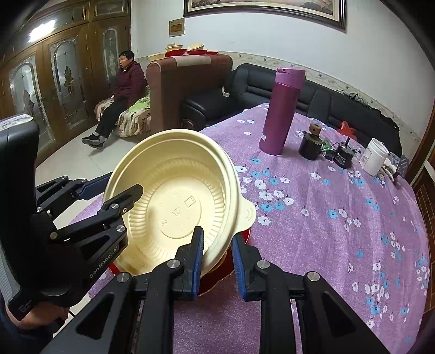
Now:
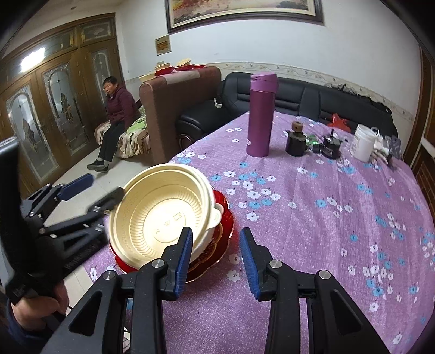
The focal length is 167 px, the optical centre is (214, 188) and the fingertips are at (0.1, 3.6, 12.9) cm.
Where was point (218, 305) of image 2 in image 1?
[223, 319]
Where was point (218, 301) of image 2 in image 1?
[223, 314]
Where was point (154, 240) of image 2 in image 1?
[160, 234]
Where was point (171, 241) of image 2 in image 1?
[183, 236]
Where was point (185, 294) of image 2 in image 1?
[188, 305]
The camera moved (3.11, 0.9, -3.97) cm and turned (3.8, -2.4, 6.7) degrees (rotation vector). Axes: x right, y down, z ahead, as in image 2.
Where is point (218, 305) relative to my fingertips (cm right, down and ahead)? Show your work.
In image 1: (223, 319)
Lens distortion: too large to triangulate
Estimated depth ≈ 18.7 cm
Right of the camera ≈ 0.5 cm
Down from the camera ≈ 16.0 cm
From the fingertips = (right, down, depth) - fingertips = (0.5, 16.0, 18.7) - (0.1, 3.6, 12.9) = (0.4, 12.4, 5.8) cm
Between the fingers? no
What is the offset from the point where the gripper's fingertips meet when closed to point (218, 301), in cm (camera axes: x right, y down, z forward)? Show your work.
In image 1: (223, 314)
Lens distortion: too large to triangulate
Estimated depth ≈ 19.2 cm
Right of the camera ≈ 0.5 cm
Down from the camera ≈ 15.5 cm
From the fingertips = (right, down, depth) - fingertips = (0.5, 15.5, 19.2) - (0.1, 3.6, 12.9) = (0.4, 11.9, 6.3) cm
Between the fingers? no
